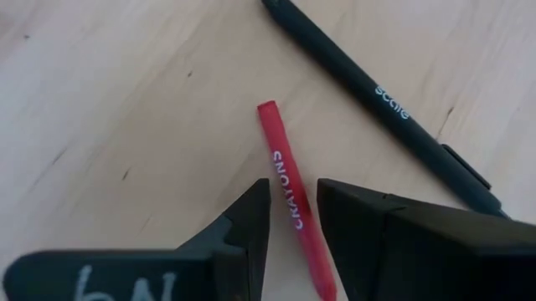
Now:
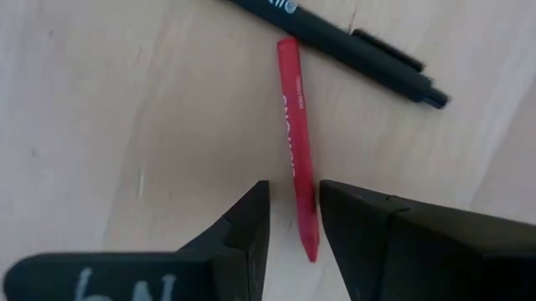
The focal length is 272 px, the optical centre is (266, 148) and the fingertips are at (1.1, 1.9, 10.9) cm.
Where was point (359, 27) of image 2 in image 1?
[446, 142]
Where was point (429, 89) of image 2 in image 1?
[497, 209]
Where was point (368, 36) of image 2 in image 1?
[454, 152]
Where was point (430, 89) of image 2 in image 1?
[497, 209]
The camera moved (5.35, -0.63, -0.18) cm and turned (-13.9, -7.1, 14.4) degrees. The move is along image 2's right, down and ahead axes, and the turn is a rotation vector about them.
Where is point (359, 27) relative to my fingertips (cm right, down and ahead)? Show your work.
In image 1: (446, 142)
Lens distortion: small
Without the rotation = (446, 142) rotated by (13.9, 7.1, -14.4) degrees = (495, 13)
Disparity in x = 495 − 359 = 136 px
Pixels from centre = 495 − 266 = 229 px
Depth = (focal length × move right − pixels from centre × move ahead) ÷ disparity = (272 × 5.35 − 229 × (-0.18)) ÷ 136 = (1455.2 − (-41.22)) ÷ 136 = 1496.42 ÷ 136 = 11.0 cm
Right of the camera = (x − centre x) × depth ÷ focal length = (359 − 266) × 11.0 ÷ 272 = 3.8 cm
Down from the camera = (y − centre y) × depth ÷ focal length = (27 − 148) × 11.0 ÷ 272 = -4.9 cm
Offset = (right, down, depth) − fingertips = (3.8, -4.9, 11.0) − (1.1, 1.9, 10.9) = (2.7, -6.8, 0.1) cm
Between the fingers? no
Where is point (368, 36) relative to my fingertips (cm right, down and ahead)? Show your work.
In image 1: (454, 152)
Lens distortion: small
Without the rotation = (454, 152) rotated by (13.9, 7.1, -14.4) degrees = (506, 22)
Disparity in x = 506 − 368 = 138 px
Pixels from centre = 506 − 266 = 240 px
Depth = (focal length × move right − pixels from centre × move ahead) ÷ disparity = (272 × 5.35 − 240 × (-0.18)) ÷ 138 = (1455.2 − (-43.2)) ÷ 138 = 1498.4 ÷ 138 = 10.9 cm
Right of the camera = (x − centre x) × depth ÷ focal length = (368 − 266) × 10.9 ÷ 272 = 4.1 cm
Down from the camera = (y − centre y) × depth ÷ focal length = (36 − 148) × 10.9 ÷ 272 = -4.5 cm
Offset = (right, down, depth) − fingertips = (4.1, -4.5, 10.9) − (1.1, 1.9, 10.9) = (3.0, -6.4, 0.0) cm
Between the fingers? no
